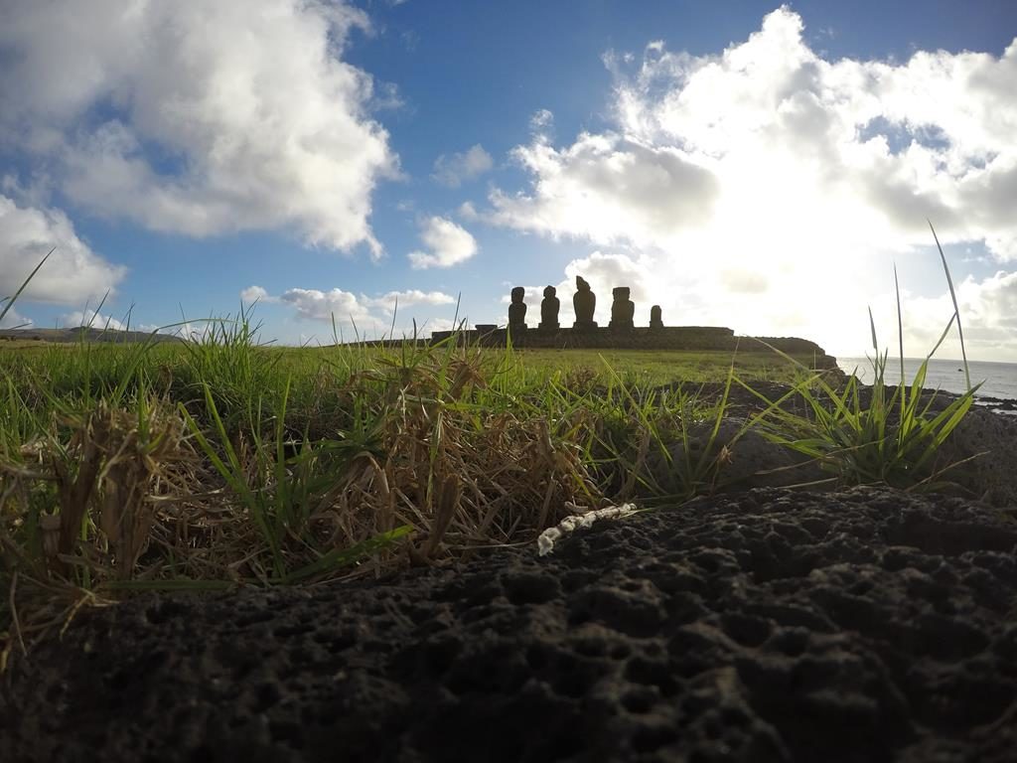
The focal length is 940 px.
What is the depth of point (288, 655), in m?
0.34
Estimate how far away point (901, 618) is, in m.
0.33
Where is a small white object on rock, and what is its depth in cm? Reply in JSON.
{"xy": [579, 522], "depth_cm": 46.0}
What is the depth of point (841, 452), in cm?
59.5
